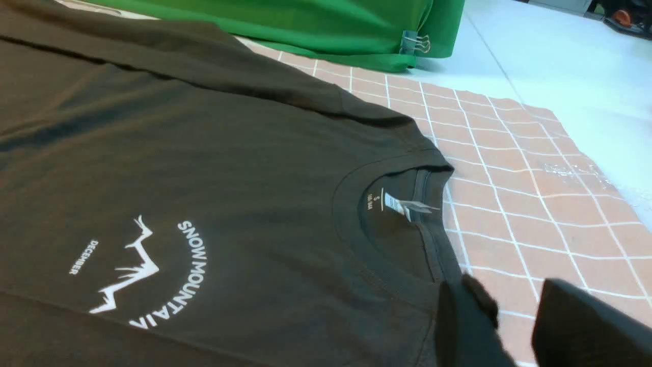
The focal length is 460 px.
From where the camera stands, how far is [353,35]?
0.653 meters

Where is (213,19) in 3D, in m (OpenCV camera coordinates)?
(-0.166, -0.236, 0.633)

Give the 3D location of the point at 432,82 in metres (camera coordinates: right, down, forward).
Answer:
(0.138, -0.156, 0.658)

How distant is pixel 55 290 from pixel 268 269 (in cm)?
12.2

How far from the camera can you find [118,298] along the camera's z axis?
0.877 feet

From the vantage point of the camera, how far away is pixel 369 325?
28.9 centimetres

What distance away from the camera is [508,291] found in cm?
34.4

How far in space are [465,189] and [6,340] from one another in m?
0.369

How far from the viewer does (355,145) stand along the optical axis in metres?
0.462

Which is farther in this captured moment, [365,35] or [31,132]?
[365,35]

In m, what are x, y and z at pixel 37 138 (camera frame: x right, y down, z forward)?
(-0.234, -0.042, 0.365)

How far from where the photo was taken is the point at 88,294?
26.5cm

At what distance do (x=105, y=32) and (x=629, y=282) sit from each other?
0.579 metres

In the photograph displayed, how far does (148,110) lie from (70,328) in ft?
0.790

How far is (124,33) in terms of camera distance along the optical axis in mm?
525

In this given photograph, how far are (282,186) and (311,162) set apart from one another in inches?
1.92

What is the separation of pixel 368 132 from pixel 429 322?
0.807 feet

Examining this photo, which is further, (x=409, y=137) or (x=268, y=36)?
(x=268, y=36)

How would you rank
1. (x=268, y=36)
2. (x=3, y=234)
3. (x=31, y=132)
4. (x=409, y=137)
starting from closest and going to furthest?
(x=3, y=234)
(x=31, y=132)
(x=409, y=137)
(x=268, y=36)

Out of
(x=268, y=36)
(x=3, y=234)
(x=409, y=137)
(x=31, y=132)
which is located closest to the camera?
(x=3, y=234)

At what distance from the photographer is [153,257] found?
0.974 ft

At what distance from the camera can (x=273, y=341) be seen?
0.266 meters
